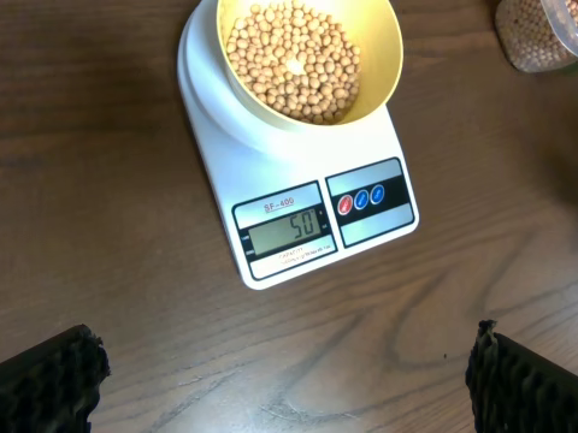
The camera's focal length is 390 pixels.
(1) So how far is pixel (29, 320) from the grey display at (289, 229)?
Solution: 175 millimetres.
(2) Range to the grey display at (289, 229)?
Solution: 279 millimetres.
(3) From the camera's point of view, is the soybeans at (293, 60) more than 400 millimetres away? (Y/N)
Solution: N.
